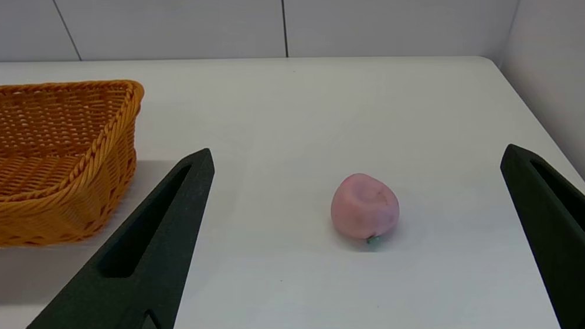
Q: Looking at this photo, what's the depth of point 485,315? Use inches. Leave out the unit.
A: 10.6
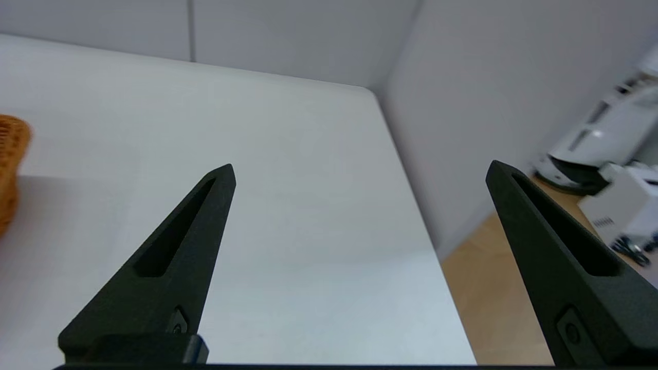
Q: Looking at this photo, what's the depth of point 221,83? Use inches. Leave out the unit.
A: 24.0
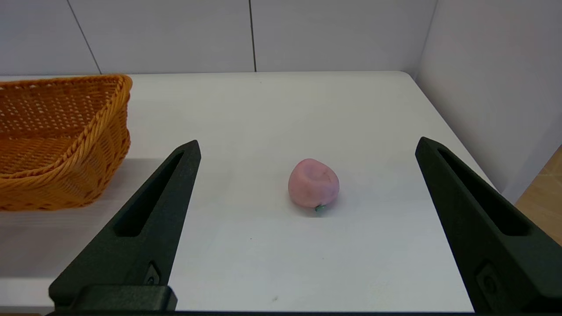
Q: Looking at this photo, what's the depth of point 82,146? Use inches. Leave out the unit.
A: 10.7
